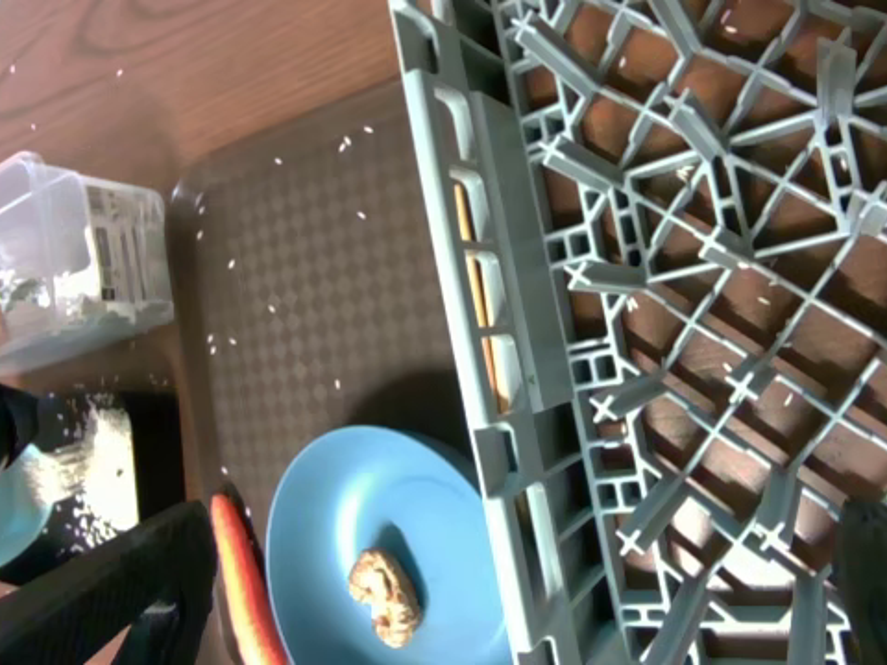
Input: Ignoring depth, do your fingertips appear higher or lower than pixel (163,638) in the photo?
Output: higher
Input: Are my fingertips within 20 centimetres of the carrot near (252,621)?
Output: no
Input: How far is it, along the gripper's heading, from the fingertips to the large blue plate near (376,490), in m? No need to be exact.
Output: 0.24 metres
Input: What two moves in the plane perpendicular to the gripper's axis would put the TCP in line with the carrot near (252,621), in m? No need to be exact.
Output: 0.20 metres left; 0.31 metres down
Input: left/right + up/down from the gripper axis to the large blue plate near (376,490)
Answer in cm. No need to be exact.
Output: 10 centimetres left; 19 centimetres down
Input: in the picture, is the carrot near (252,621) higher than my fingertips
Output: no
